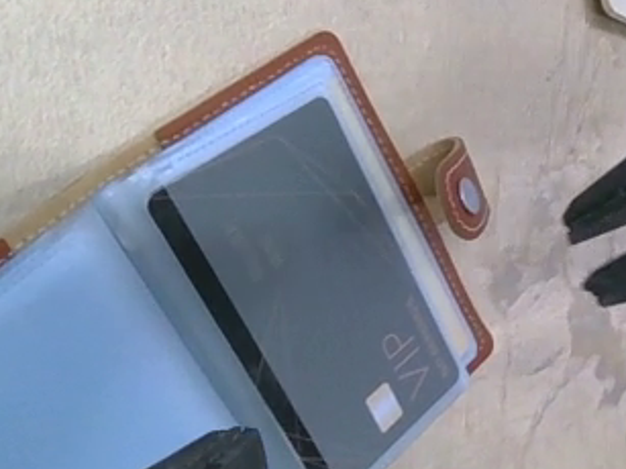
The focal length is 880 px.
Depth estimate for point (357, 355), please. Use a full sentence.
Point (357, 355) appears at a camera distance of 8.7 in.
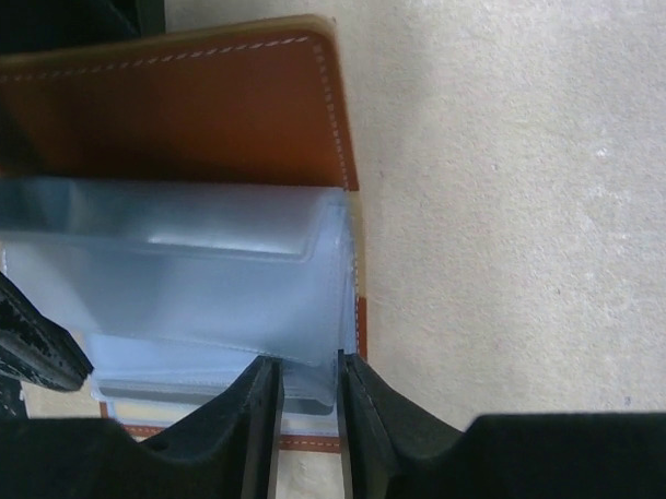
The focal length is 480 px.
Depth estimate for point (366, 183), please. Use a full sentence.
Point (366, 183) appears at a camera distance of 6.0 in.
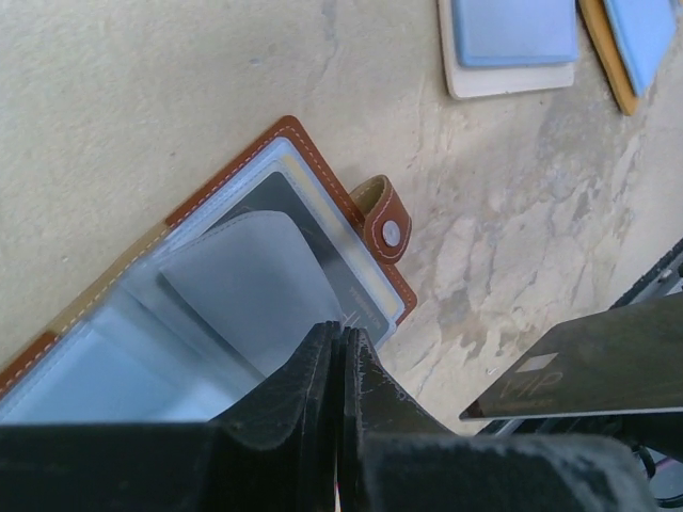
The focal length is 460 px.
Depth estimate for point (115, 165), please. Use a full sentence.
Point (115, 165) appears at a camera distance of 5.5 in.
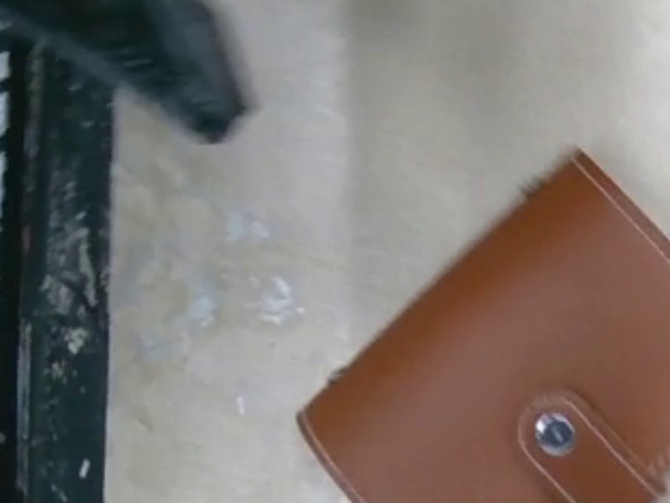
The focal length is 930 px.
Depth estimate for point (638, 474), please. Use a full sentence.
Point (638, 474) appears at a camera distance of 8.3 in.
